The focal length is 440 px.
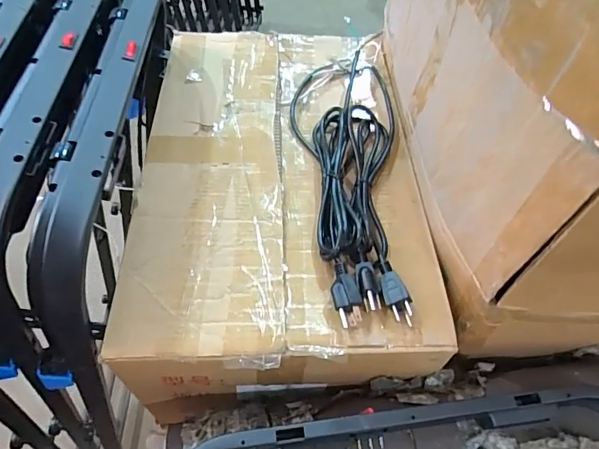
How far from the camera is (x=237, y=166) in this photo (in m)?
0.55

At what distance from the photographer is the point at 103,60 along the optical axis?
47.5 centimetres

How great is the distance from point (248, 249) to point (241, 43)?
14.93 inches

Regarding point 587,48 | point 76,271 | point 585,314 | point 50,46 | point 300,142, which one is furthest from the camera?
point 300,142

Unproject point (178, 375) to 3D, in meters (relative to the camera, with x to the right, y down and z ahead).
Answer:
(-0.122, 0.153, 0.440)

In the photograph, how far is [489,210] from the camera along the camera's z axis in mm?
407

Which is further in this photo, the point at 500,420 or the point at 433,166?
the point at 433,166

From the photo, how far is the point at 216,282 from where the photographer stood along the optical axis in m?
0.45

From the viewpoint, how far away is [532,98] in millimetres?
334

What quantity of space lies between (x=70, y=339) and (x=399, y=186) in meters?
0.40

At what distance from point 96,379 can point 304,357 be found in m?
0.25

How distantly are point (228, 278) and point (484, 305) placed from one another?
0.27 metres

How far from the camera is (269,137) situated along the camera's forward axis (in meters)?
0.59

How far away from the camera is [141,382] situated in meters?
0.46

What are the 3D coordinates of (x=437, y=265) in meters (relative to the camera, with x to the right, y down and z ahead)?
(0.149, 0.045, 0.476)

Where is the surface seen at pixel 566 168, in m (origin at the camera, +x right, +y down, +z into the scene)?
(0.192, -0.041, 0.317)

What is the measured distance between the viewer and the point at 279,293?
0.45 meters

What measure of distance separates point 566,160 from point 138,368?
407 millimetres

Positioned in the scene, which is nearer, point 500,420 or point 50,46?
point 500,420

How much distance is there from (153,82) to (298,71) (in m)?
0.24

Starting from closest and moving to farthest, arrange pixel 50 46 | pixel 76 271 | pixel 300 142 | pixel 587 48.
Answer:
pixel 587 48 < pixel 76 271 < pixel 50 46 < pixel 300 142

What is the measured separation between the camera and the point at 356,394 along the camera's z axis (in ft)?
1.56

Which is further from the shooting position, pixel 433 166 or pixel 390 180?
pixel 390 180
